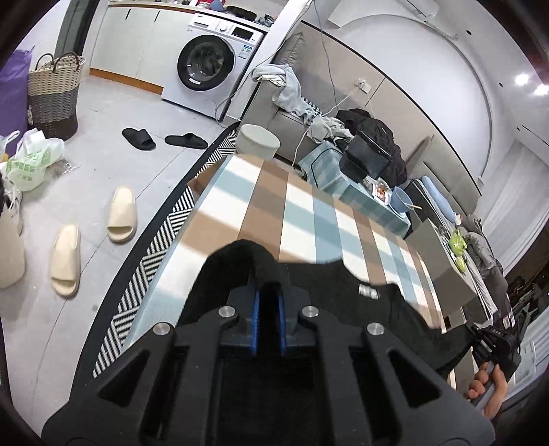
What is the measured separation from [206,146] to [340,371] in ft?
4.95

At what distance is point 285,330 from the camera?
0.234ft

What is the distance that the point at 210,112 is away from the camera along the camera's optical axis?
1.71 metres

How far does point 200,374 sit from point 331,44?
2.77 m

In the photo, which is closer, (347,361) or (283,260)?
(347,361)

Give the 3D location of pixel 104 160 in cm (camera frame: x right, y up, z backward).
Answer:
(-89.0, 32.4, -87.2)

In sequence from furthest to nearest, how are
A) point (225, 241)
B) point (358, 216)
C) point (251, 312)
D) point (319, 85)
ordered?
point (319, 85) > point (358, 216) > point (225, 241) > point (251, 312)

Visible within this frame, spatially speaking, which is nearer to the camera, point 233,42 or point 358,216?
point 358,216

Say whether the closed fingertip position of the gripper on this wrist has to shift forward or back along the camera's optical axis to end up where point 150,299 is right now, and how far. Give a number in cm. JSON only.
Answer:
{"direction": "forward", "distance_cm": 4.9}

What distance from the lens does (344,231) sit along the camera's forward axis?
0.45 meters

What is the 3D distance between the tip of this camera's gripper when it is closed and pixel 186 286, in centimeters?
12.1

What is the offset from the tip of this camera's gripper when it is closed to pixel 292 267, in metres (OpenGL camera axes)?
(0.036, -0.033, -0.166)

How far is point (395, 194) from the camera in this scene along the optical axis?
1.16 m

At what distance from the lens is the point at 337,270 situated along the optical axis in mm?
324

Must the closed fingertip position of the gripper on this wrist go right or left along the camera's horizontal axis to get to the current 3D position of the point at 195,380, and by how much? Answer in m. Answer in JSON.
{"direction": "left", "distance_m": 0.020}

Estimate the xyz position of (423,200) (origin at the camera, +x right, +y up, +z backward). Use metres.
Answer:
(1.973, 0.237, -2.156)

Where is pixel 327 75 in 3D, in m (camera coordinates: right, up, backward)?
(0.670, 1.625, -1.937)

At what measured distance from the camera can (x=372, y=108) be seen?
2.23 metres

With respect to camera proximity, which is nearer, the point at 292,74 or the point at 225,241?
the point at 225,241

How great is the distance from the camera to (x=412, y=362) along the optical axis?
46 millimetres

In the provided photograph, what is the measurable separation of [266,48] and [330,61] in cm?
99.3

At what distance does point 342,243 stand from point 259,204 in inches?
7.45

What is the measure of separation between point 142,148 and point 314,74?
192.9cm

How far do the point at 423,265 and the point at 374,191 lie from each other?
23.82 inches

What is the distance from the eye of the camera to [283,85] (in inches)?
51.94

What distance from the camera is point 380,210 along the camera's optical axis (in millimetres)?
1101

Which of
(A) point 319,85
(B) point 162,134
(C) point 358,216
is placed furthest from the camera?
(A) point 319,85
